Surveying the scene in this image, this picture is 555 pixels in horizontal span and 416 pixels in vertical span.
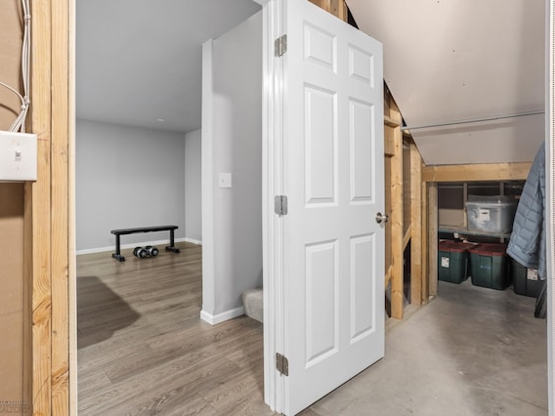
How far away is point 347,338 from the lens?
5.83 feet

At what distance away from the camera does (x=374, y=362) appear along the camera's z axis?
1977 millimetres

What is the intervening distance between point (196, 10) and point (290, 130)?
167 cm

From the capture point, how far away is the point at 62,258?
897 mm

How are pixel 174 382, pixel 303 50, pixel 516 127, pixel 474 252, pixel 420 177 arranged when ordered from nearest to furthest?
pixel 303 50 < pixel 174 382 < pixel 516 127 < pixel 420 177 < pixel 474 252

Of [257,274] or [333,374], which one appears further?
[257,274]

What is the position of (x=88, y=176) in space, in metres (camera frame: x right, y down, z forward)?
(-3.49, -0.59, 5.89)

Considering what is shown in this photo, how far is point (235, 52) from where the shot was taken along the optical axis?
8.88 feet

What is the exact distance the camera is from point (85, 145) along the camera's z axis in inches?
231

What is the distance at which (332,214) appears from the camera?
1679 millimetres

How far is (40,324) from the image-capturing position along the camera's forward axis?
0.86m

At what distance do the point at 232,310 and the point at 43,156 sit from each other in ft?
7.12

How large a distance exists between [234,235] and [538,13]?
245 cm

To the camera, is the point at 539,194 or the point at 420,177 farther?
the point at 420,177

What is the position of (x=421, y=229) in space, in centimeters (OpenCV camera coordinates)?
(137, 21, 296)

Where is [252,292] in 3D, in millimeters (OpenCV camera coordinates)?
(-217, 740, 2762)

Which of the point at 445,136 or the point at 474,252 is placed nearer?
the point at 445,136

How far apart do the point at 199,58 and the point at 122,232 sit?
321 cm

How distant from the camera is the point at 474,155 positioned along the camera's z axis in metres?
2.72

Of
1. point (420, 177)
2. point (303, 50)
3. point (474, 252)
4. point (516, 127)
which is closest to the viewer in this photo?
point (303, 50)

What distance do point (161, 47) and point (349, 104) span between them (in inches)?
88.1

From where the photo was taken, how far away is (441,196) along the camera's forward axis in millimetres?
4124

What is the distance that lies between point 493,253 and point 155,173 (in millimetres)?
6097
